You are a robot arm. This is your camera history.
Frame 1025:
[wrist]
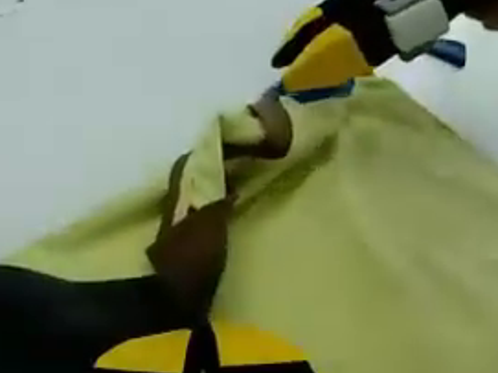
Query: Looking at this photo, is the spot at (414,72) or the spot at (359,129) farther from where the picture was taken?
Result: The spot at (414,72).
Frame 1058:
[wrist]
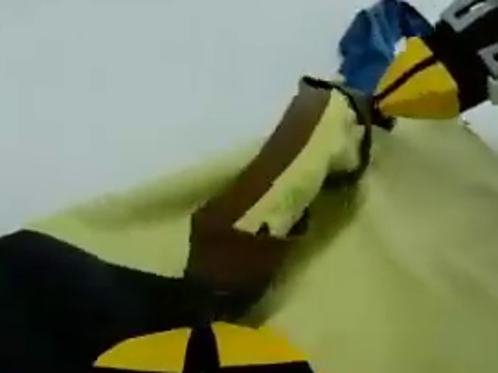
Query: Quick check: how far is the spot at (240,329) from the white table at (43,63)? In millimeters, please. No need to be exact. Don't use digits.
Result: Two hundred fifty-nine millimetres.
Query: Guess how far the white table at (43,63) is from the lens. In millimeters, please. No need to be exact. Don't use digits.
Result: Two hundred sixty-one millimetres.
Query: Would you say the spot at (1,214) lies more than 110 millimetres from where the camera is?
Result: Yes.
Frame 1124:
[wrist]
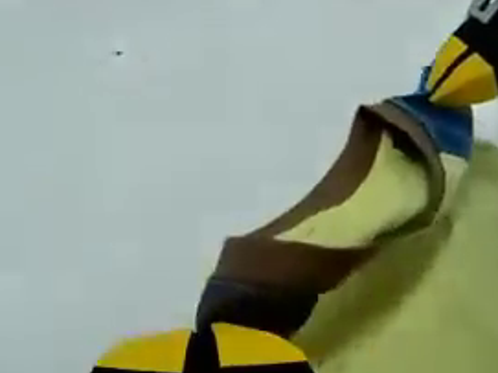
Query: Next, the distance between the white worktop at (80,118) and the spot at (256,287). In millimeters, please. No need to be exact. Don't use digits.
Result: Two hundred fifty-five millimetres.
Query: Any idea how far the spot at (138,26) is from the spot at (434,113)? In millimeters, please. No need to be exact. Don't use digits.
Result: Three hundred seventy millimetres.
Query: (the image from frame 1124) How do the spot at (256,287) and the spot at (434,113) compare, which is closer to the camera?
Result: The spot at (256,287).
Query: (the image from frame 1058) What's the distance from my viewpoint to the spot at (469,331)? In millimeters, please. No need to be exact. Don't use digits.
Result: One hundred seventy-three millimetres.
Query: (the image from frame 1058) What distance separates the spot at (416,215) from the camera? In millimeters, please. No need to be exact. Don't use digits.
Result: Two hundred sixteen millimetres.
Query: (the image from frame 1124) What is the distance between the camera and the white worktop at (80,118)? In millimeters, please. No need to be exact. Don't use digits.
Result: Three hundred sixteen millimetres.
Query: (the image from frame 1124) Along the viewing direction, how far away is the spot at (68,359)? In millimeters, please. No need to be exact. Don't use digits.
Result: One hundred seventy-eight millimetres.
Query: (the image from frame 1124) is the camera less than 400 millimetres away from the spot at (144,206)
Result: Yes.
